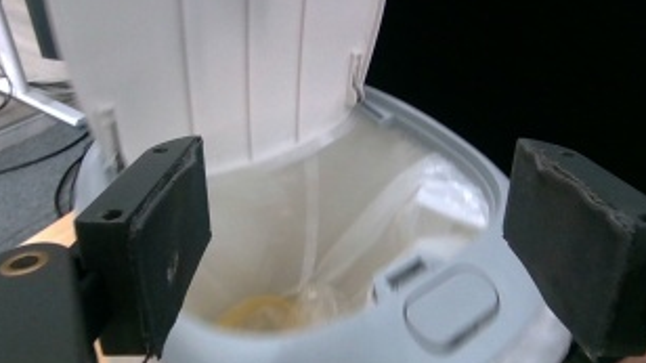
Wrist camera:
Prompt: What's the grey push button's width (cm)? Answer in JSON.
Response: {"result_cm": 2.0}

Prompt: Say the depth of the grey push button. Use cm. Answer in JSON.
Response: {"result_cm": 16.7}

